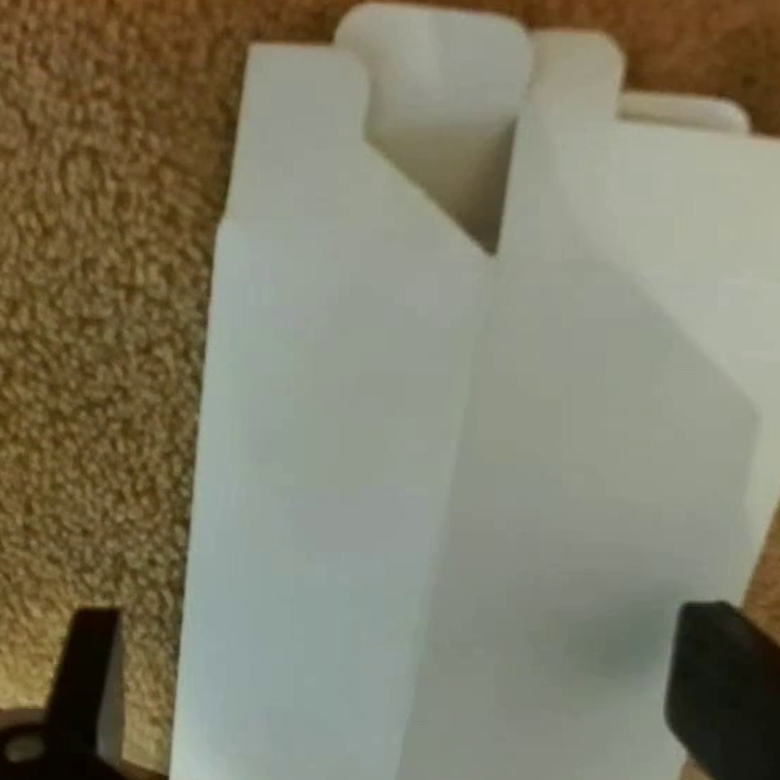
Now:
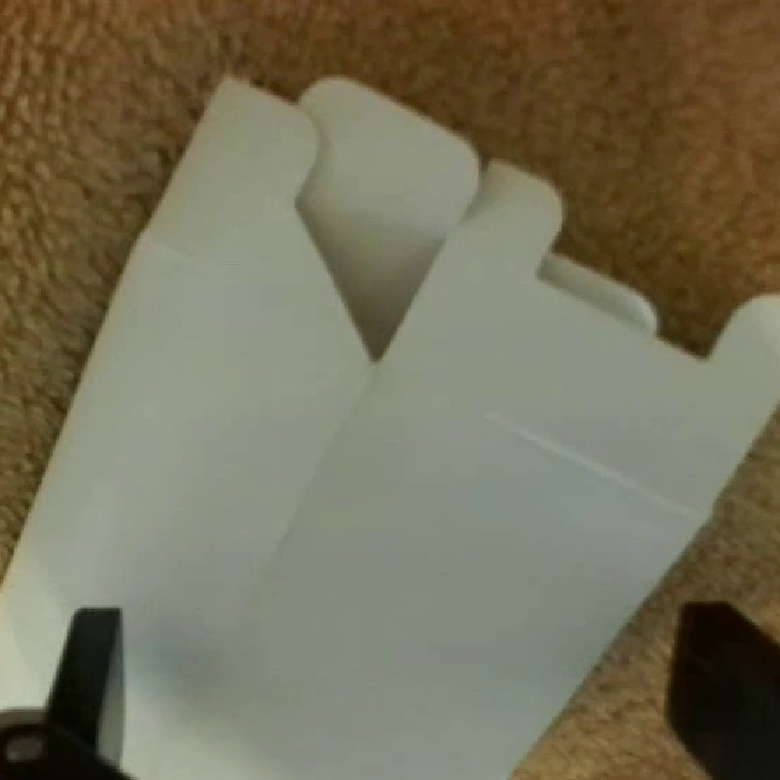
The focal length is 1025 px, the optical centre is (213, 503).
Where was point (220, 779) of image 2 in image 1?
hidden
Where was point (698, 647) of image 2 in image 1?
on the gripper
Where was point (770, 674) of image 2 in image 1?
on the gripper
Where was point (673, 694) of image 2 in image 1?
on the gripper
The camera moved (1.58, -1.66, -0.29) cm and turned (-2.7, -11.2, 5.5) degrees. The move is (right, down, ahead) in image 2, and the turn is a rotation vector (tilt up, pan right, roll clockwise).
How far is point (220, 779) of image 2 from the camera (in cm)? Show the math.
In image 1: hidden, so can't triangulate
Depth by eye: about 16.5 cm
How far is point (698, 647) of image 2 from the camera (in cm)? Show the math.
In image 1: it moves with the camera, so can't triangulate
Depth by eye: about 14.9 cm
